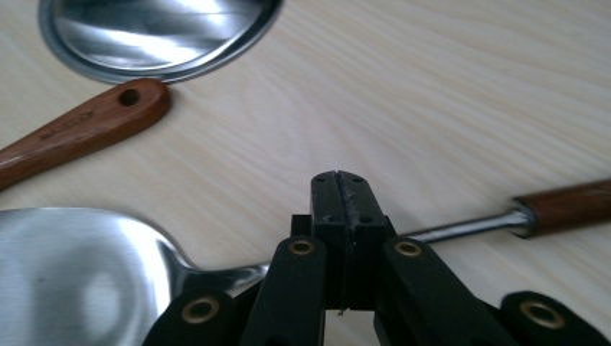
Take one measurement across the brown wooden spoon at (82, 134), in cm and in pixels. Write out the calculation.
Actual size ~ 2.1 cm
Endpoints: (70, 110), (91, 151)
Apparent size = sqrt((91 - 70)**2 + (151 - 110)**2) = 46 px
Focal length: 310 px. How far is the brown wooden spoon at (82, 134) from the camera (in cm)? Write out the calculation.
Depth = focal length * actual size / apparent size = 310 * 2.1 / 46 = 14.2 cm
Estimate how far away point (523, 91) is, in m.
0.158
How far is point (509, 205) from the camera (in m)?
0.136
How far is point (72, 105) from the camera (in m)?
0.162
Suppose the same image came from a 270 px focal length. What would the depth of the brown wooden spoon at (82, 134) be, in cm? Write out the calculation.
Depth = focal length * actual size / apparent size = 270 * 2.1 / 46 = 12.3 cm
